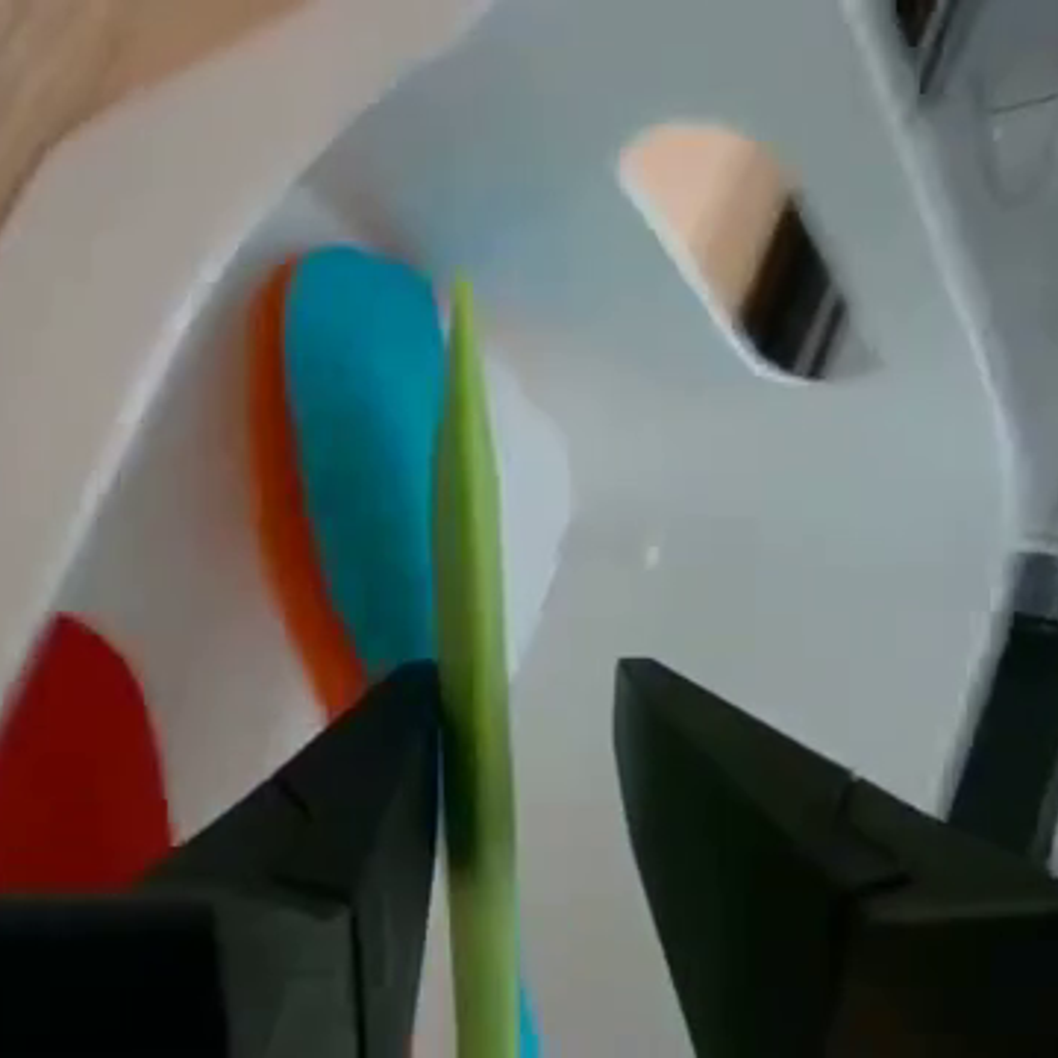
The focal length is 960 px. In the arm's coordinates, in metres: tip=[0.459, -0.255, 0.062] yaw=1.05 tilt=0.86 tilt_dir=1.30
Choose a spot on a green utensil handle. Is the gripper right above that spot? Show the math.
Green utensil handle: at (471, 592)
Going straight down, the gripper lands at: (236, 620)
Error right in the picture ≈ -0.007 m, after correcting for the viewing angle (in raw pixels, the point is right of the landing spot)
Error up in the picture ≈ 0.014 m
Picture right, in the arm's axes = (cos(yaw), sin(yaw)) = (cos(1.05), sin(1.05)) = (0.498, 0.867)
Picture up, in the arm's axes = (-sin(yaw), cos(yaw)) = (-0.867, 0.498)
Move = error right · picture right + error up · picture up = -0.007 · (0.498, 0.867) + 0.014 · (-0.867, 0.498) = (-0.016, 0.001) m
Goal = tip + move = (0.459, -0.255) + (-0.016, 0.001) = (0.443, -0.254) m
Length of the move = √((-0.016)² + 0.001²) = 0.016 m
Lined up (within 0.02 m)? 0.016 < 0.02, so yes
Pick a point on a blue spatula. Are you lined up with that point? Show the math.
Blue spatula: at (371, 442)
Going straight down, the gripper lands at: (236, 620)
Error right in the picture ≈ 0.011 m
Error up in the picture ≈ 0.027 m
Picture right, in the arm's axes = (cos(yaw), sin(yaw)) = (cos(1.05), sin(1.05)) = (0.498, 0.867)
Picture up, in the arm's axes = (-sin(yaw), cos(yaw)) = (-0.867, 0.498)
Move = error right · picture right + error up · picture up = 0.011 · (0.498, 0.867) + 0.027 · (-0.867, 0.498) = (-0.018, 0.023) m
Goal = tip + move = (0.459, -0.255) + (-0.018, 0.023) = (0.441, -0.232) m
Length of the move = √((-0.018)² + 0.023²) = 0.029 m
Lined up (within 0.02 m)? 0.029 ≥ 0.02, so no
